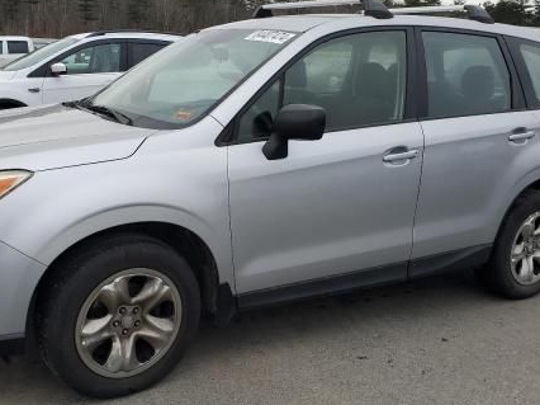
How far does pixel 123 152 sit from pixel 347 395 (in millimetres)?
1554

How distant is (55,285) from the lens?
277 centimetres

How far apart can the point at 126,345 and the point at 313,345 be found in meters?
1.16

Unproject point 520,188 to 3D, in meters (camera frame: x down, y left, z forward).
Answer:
(-0.09, -1.57, 4.30)

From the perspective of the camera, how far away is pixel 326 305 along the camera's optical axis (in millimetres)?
4301

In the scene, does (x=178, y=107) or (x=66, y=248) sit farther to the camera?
(x=178, y=107)

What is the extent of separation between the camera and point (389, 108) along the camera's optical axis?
149 inches

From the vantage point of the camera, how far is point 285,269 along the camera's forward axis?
341cm

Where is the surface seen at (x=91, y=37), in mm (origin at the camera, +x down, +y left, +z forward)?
(-2229, 2411, 8988)

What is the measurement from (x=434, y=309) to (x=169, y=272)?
2.08 metres

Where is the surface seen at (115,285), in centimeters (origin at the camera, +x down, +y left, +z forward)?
(36, 67, 287)

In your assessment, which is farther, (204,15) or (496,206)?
(204,15)

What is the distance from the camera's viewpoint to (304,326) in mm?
3955

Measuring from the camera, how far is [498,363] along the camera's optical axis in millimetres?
3637

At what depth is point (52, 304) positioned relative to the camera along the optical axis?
108 inches

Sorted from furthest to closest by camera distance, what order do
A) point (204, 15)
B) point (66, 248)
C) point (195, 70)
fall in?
point (204, 15) → point (195, 70) → point (66, 248)

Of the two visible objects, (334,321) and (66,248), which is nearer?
(66,248)

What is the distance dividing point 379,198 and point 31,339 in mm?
1917

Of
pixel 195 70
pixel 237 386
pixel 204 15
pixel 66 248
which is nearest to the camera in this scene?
pixel 66 248

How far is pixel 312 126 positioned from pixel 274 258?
70 centimetres

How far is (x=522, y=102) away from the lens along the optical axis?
4374 mm

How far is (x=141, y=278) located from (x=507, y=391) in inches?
74.0

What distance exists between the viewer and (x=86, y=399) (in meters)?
2.99
